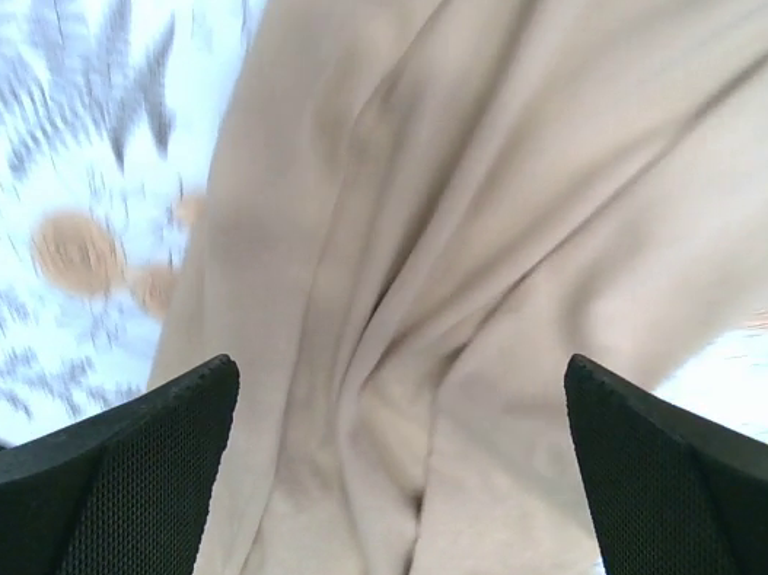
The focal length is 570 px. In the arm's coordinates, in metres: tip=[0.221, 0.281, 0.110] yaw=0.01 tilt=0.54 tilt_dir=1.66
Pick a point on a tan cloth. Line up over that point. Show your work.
Tan cloth: at (506, 156)
Spot straight below the gripper: (413, 266)
Gap right in the image ~ 0.035 m
Gap up in the image ~ 0.045 m
Image right, in the arm's axes = (cos(yaw), sin(yaw)) = (cos(0.01), sin(0.01)) = (1.000, 0.010)
Image up, in the arm's axes = (-sin(yaw), cos(yaw)) = (-0.010, 1.000)
Move = gap right * image right + gap up * image up = 0.035 * (1.000, 0.010) + 0.045 * (-0.010, 1.000) = (0.035, 0.045) m
New position = tip + move = (0.221, 0.281) + (0.035, 0.045) = (0.256, 0.326) m
Distance to move = sqrt(0.035**2 + 0.045**2) = 0.057 m
Lined up already (within 0.02 m)? 0.057 >= 0.02, so no
